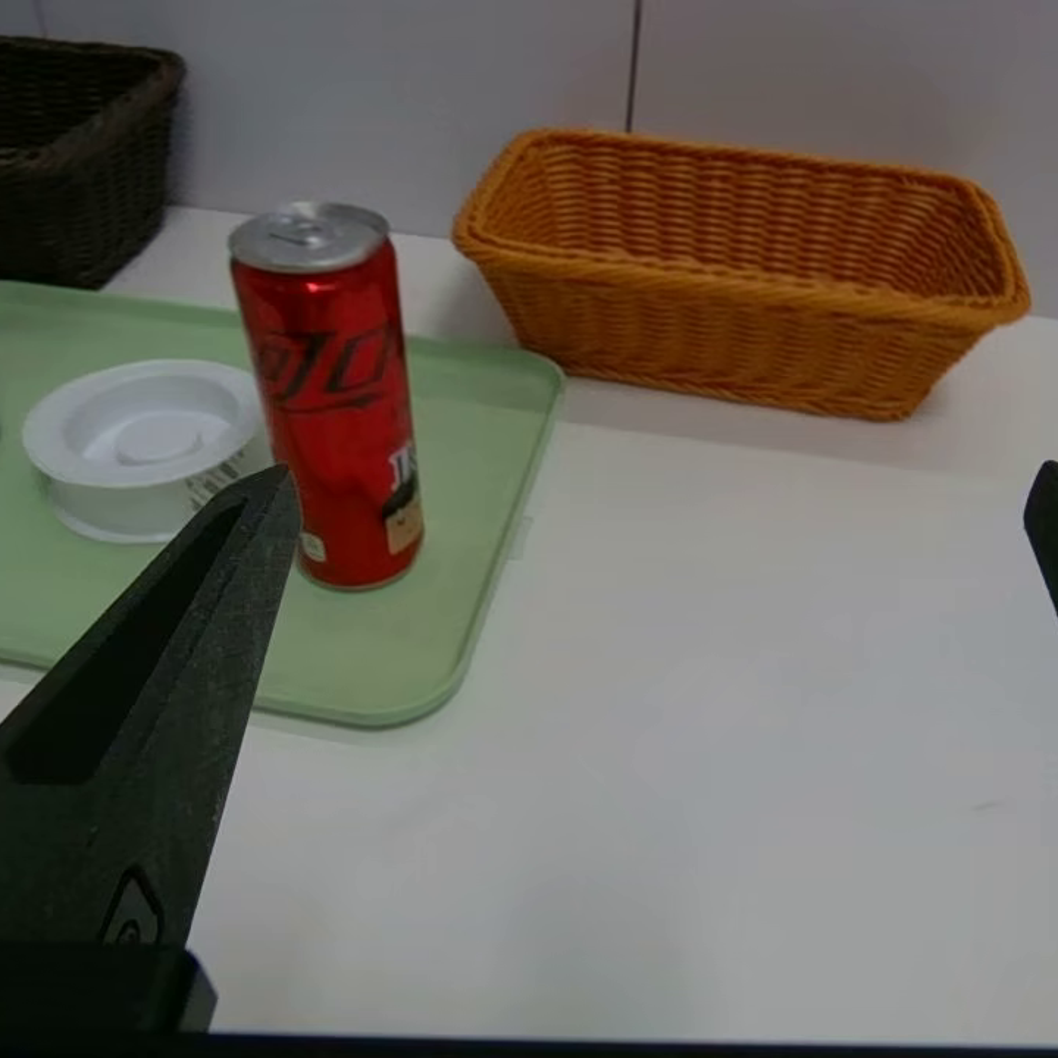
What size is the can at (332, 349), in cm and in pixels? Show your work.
True size ≈ 15.2 cm
Edges: (298, 204), (387, 581)
Apparent size = √((387 − 298)² + (581 − 204)²) = 387 px
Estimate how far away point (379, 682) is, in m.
0.370
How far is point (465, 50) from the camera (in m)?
0.609
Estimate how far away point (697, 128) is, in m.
0.613
